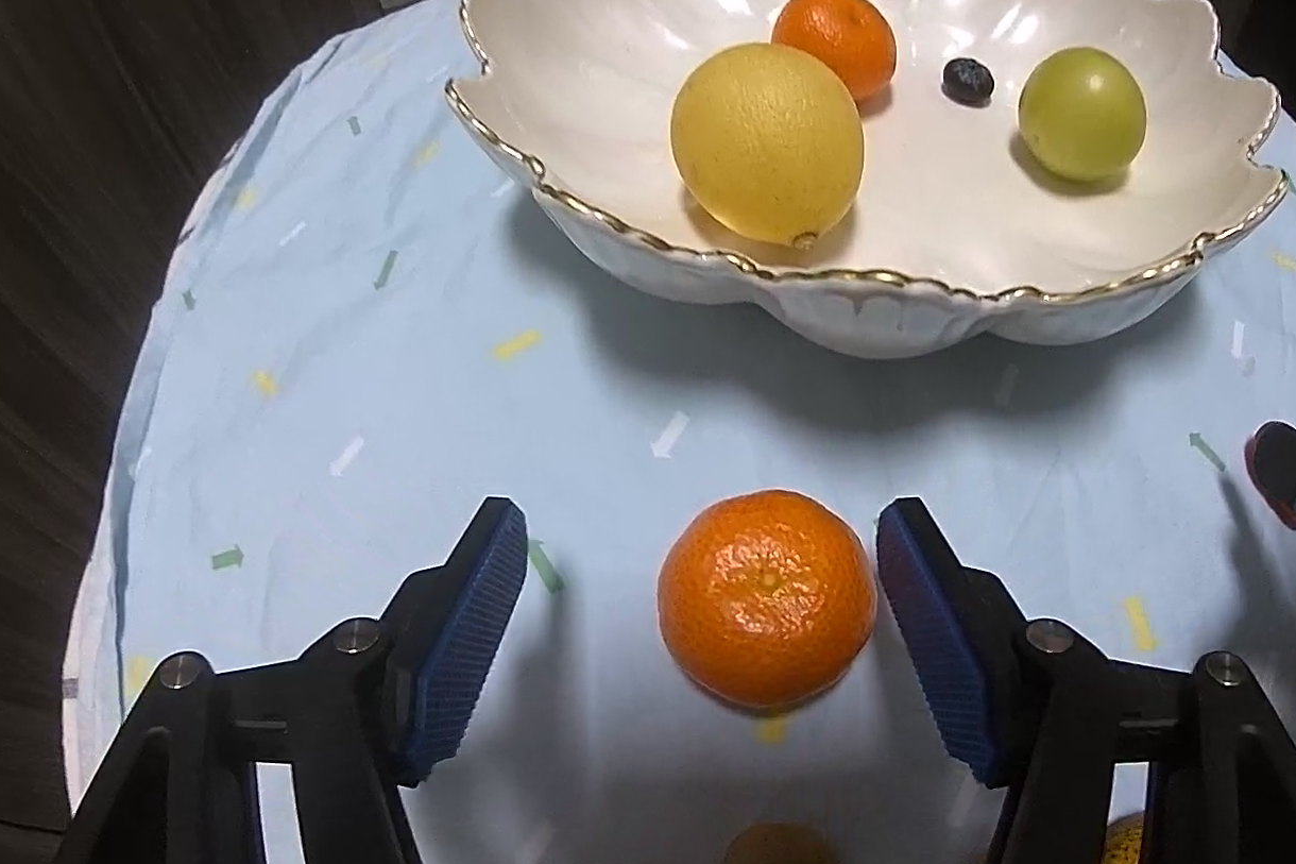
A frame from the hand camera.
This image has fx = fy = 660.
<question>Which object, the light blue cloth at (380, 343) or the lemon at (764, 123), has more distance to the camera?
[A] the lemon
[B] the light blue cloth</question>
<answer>B</answer>
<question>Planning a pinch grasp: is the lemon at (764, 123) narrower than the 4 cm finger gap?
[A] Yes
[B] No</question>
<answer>B</answer>
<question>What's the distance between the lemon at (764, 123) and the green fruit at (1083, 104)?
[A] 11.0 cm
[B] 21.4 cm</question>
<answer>A</answer>
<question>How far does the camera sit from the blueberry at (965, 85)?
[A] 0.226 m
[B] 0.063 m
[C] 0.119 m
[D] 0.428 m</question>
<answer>A</answer>
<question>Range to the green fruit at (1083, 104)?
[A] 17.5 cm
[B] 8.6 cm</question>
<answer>A</answer>
